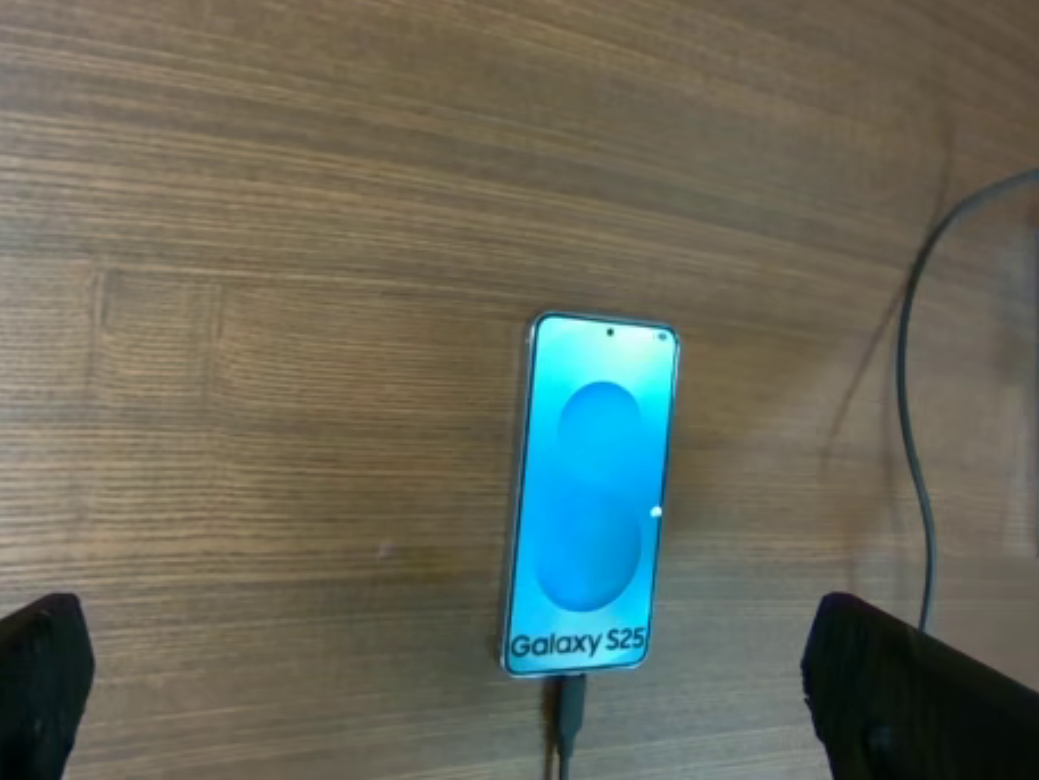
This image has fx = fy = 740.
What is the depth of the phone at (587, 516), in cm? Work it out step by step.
True size ≈ 14.5 cm
Opposite edges: (572, 670), (607, 320)
Apparent size = √((607 − 572)² + (670 − 320)²) = 352 px
Distance from the camera = focal length × true size / apparent size = 740 × 14.5 / 352 = 30.5 cm
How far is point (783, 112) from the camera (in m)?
0.345
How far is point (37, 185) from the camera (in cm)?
23.0
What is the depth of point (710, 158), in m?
0.329
